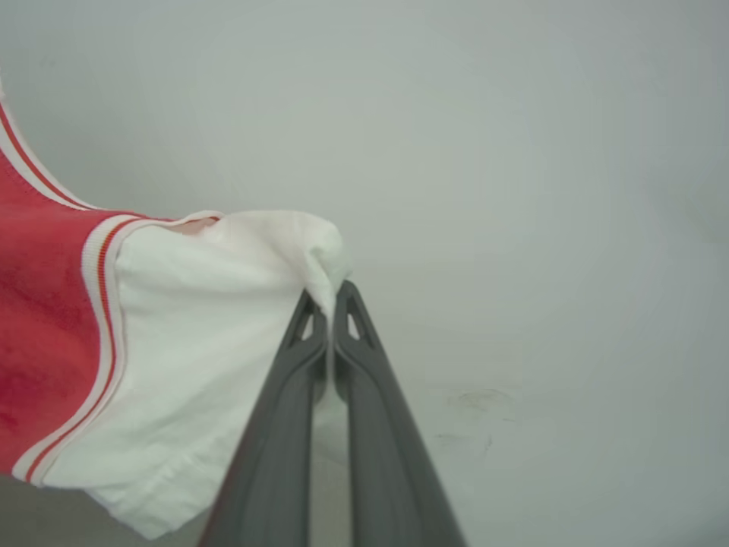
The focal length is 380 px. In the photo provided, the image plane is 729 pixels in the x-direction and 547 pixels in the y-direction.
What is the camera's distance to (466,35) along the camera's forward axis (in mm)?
362

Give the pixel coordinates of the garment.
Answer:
(206, 320)

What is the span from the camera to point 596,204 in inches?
15.59

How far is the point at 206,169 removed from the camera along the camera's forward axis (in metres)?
0.447

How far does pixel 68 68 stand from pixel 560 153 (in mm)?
572

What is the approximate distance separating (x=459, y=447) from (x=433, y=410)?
88 millimetres

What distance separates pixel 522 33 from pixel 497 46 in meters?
0.022

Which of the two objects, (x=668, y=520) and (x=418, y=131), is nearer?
(x=418, y=131)

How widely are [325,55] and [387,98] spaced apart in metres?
0.080

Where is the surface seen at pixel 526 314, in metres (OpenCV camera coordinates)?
(0.205, 0.053, 0.491)

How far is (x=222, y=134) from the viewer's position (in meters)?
0.428

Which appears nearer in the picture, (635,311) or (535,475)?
(635,311)

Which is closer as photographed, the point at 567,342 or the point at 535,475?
the point at 567,342

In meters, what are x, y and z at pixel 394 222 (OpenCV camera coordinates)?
(0.036, -0.062, 0.455)

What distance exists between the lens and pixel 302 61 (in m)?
0.388

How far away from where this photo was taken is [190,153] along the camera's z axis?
0.439 meters

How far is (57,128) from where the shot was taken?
1.442 ft

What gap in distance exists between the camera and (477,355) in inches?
20.68
